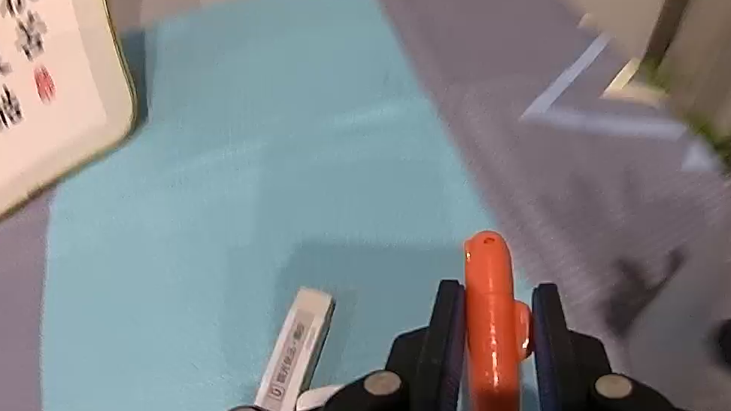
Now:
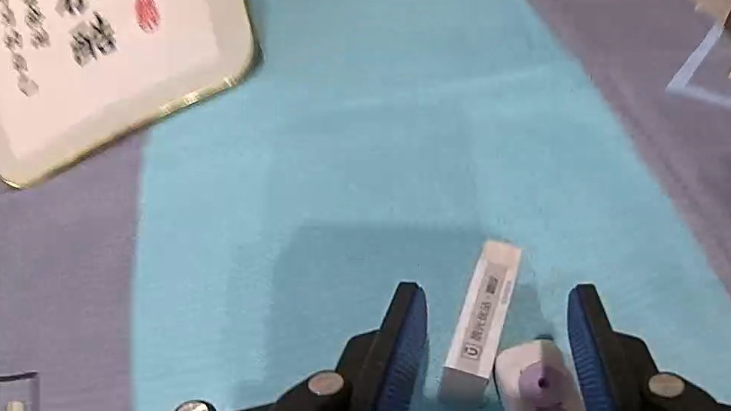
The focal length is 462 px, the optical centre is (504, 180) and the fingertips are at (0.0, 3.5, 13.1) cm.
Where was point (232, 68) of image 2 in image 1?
[119, 128]
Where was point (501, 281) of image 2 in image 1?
[307, 328]
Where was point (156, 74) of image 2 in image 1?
[55, 139]
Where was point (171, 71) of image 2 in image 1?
[68, 135]
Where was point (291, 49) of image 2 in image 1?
[177, 103]
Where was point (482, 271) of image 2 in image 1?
[292, 318]
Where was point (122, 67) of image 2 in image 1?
[28, 134]
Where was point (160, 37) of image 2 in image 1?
[56, 105]
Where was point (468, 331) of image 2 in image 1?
[274, 374]
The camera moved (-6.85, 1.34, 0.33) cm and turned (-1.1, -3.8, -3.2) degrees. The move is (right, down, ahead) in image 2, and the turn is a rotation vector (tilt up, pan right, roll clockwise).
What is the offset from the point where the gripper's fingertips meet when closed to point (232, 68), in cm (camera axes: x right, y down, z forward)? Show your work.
In image 1: (119, 128)
Lens distortion: too large to triangulate
Depth by eye ≈ 21.8 cm
Right of the camera ≈ -15.0 cm
Down from the camera ≈ -6.2 cm
Offset = (right, down, depth) − fingertips = (-15.0, -6.2, 21.8) − (0.0, 3.5, 13.1) = (-15.0, -9.7, 8.7) cm
Would the fingertips close on that exact spot? no
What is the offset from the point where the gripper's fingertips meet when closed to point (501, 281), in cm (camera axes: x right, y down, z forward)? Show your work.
In image 1: (307, 328)
Lens distortion: too large to triangulate
Depth by eye ≈ 16.5 cm
Right of the camera = (x − centre x) × depth ÷ focal length = (501 − 504) × 16.5 ÷ 462 = -0.1 cm
Down from the camera = (y − centre y) × depth ÷ focal length = (281 − 180) × 16.5 ÷ 462 = 3.6 cm
Offset = (right, down, depth) − fingertips = (-0.1, 3.6, 16.5) − (0.0, 3.5, 13.1) = (-0.1, 0.1, 3.4) cm
Would the fingertips close on that exact spot? no
